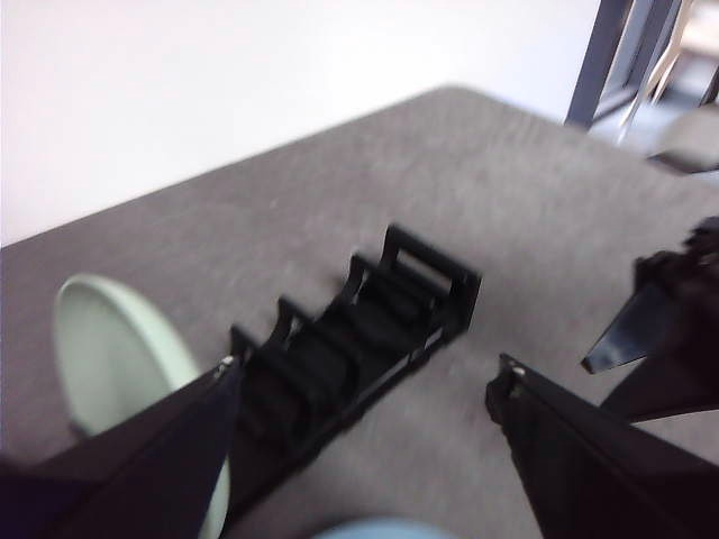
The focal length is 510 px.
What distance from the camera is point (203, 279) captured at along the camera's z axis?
59.9cm

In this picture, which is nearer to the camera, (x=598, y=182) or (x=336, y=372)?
(x=336, y=372)

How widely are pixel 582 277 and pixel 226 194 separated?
1.620 feet

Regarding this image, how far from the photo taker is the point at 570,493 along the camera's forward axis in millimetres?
95

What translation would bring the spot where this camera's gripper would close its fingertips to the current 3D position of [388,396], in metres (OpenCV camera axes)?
(0.019, 0.094, 0.354)

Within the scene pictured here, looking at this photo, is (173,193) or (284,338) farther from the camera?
(173,193)

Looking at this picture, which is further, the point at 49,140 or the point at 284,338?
the point at 49,140

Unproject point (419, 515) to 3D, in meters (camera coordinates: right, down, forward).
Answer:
(0.041, 0.194, 0.404)

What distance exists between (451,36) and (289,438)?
0.91 meters

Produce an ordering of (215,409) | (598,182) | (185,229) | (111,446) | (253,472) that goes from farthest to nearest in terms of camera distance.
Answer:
(598,182)
(185,229)
(253,472)
(215,409)
(111,446)

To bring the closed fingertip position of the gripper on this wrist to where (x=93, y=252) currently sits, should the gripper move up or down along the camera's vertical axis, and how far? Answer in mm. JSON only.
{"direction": "up", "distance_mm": 49}

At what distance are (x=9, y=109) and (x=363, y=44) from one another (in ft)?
1.80

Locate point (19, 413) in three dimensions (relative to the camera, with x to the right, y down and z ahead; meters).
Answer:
(-0.311, 0.129, 0.457)

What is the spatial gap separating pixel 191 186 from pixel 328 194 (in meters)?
0.20

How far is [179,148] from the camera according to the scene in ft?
2.41

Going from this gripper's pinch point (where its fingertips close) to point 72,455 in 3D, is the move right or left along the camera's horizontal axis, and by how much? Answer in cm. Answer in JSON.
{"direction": "left", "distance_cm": 4.8}

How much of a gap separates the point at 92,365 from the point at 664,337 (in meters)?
0.39

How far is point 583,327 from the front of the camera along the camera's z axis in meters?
0.57

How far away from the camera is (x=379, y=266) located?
1.746 feet

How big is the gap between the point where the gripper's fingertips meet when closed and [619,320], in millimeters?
231

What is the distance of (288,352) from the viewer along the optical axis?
476 millimetres

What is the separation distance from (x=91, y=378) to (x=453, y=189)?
0.55m

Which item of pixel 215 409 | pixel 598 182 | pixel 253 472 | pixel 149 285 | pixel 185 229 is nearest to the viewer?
pixel 215 409

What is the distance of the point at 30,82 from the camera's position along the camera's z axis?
564 millimetres

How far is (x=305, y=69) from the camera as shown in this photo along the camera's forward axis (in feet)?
2.70

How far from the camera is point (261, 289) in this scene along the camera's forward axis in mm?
591

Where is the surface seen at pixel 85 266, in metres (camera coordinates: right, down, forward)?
(-0.332, -0.004, 0.605)
